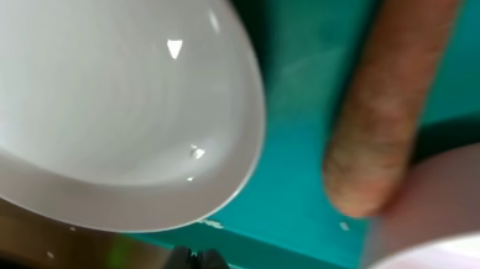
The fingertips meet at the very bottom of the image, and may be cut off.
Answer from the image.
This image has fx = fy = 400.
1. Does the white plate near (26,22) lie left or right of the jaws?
left
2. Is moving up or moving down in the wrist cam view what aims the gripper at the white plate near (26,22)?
up
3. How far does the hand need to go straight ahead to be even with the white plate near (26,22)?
9.1cm
